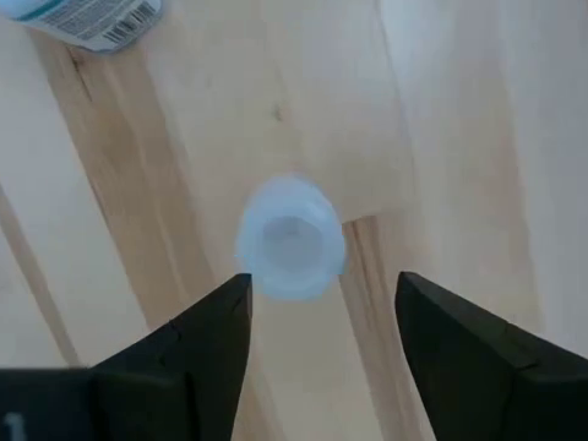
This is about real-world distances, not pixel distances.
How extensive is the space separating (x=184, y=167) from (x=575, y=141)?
169 millimetres

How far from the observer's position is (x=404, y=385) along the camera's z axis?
0.200 meters

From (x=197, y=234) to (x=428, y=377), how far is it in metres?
0.118

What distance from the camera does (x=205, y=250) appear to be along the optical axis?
17.8 cm

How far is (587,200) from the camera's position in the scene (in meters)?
0.180

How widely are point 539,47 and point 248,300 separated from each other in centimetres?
15.9

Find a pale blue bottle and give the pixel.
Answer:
[289, 240]

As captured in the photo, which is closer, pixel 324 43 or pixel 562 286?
pixel 324 43

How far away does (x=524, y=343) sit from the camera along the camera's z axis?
2.63 inches

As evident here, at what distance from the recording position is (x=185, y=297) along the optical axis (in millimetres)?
183

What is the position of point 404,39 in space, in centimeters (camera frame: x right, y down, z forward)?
(4.4, -7.2, 16.0)

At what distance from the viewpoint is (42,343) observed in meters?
0.185

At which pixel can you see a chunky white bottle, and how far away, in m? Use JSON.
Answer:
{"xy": [76, 18], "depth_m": 0.121}

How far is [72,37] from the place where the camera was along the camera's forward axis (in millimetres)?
130

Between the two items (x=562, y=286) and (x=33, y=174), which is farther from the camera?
(x=562, y=286)

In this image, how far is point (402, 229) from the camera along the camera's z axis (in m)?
0.180

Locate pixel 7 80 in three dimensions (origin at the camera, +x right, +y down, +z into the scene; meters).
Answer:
(-0.115, -0.056, 0.156)

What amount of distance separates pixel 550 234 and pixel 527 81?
0.070 meters
